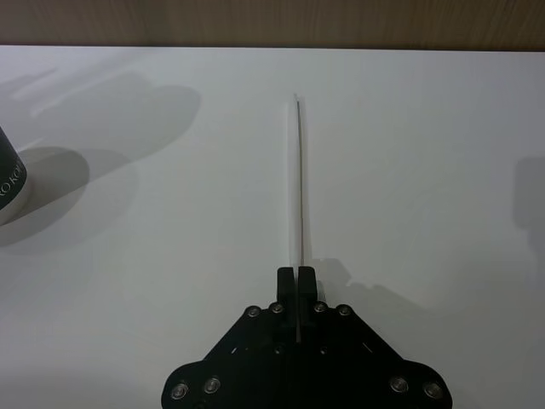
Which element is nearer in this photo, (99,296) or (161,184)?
(99,296)

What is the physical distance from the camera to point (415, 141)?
24.6 centimetres

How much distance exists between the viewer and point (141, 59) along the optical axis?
0.332 m

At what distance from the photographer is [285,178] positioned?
228mm

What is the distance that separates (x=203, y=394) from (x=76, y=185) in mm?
186

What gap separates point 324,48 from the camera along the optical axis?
333 millimetres

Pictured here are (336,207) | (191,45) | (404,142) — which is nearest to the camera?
(336,207)

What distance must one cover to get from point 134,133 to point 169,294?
142mm

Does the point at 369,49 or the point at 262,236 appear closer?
the point at 262,236

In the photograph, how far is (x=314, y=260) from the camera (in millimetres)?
187

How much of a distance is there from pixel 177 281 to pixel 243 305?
40 millimetres

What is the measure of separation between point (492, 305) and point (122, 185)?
0.230 metres

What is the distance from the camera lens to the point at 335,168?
232mm

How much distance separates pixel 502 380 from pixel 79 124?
0.320 m

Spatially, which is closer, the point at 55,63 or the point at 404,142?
the point at 404,142

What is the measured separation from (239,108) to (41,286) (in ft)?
0.606

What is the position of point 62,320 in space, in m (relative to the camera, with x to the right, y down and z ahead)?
(-0.109, 0.060, 0.171)

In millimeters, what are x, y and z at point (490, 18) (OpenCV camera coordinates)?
(209, -181, 321)

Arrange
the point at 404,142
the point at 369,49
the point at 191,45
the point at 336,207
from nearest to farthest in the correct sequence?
1. the point at 336,207
2. the point at 404,142
3. the point at 369,49
4. the point at 191,45

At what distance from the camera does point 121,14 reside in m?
0.356

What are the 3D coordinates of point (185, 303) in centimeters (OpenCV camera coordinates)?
(-4.7, 5.2, 17.5)

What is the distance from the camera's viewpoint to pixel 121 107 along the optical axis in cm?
28.2

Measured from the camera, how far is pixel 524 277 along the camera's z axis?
0.175 metres
